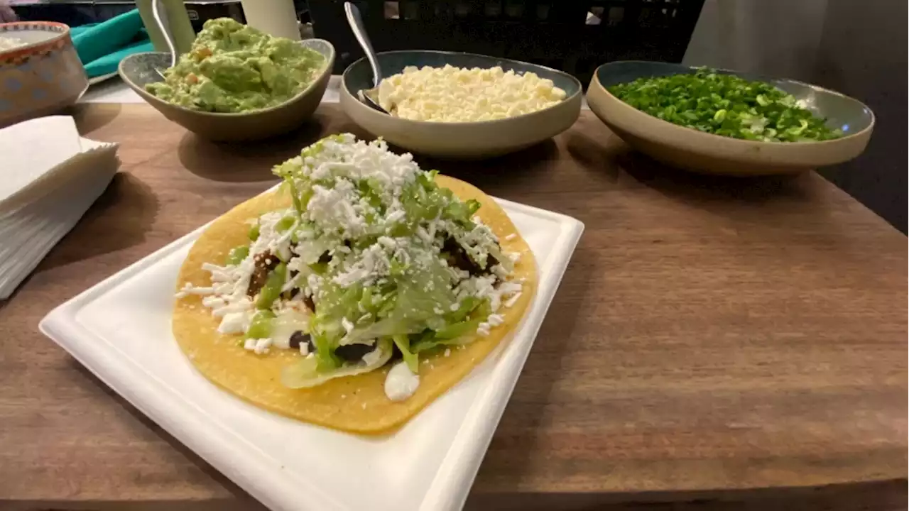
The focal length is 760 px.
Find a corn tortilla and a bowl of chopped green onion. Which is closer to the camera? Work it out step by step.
Corn tortilla: at (344, 391), depth ≈ 33.7 cm
Bowl of chopped green onion: at (726, 118), depth ≈ 49.4 cm
Depths: 33.7 < 49.4
Closer to the camera: corn tortilla
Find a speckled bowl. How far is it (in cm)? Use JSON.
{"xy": [729, 148], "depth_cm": 46.9}
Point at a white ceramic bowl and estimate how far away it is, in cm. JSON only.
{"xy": [458, 131], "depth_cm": 47.9}
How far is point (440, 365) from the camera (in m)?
0.35
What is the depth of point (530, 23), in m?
0.65
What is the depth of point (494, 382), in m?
0.34
